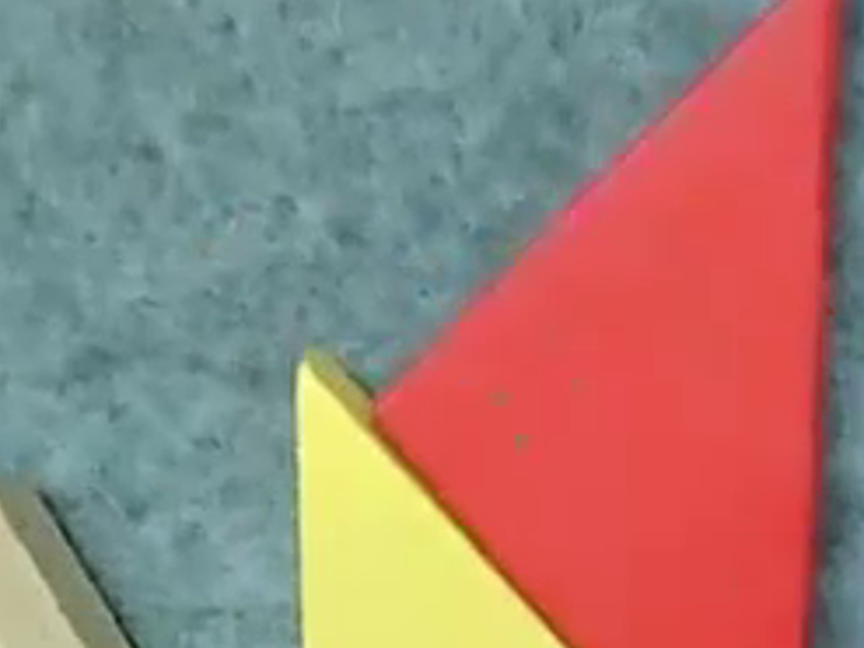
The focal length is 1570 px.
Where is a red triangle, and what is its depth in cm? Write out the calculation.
Position in the image: (610, 415)
Endpoints: (386, 391), (820, 413)
Apparent span = sqrt((820 - 386)**2 + (413 - 391)**2) = 435 px
True span ~ 4.7 cm
Distance from the camera = focal length * true span / apparent span = 1570 * 4.7 / 435 = 17.0 cm
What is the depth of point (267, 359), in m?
0.182
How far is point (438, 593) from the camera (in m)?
0.174
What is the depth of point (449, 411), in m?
0.172
